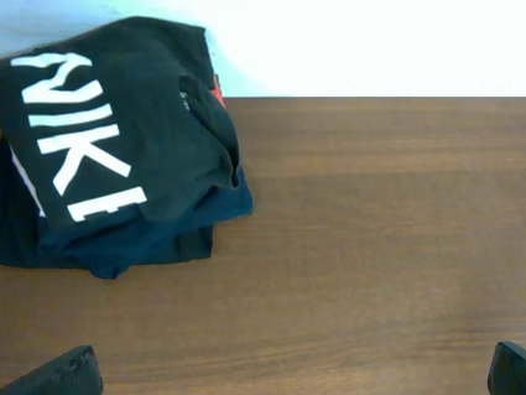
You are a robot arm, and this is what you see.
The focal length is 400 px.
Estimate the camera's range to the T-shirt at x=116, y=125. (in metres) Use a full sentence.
Seen from the camera, the T-shirt at x=116, y=125 lies at a depth of 0.432m.
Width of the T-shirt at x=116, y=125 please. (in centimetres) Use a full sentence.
To fit around the T-shirt at x=116, y=125, the fingers should spread 22.2cm.
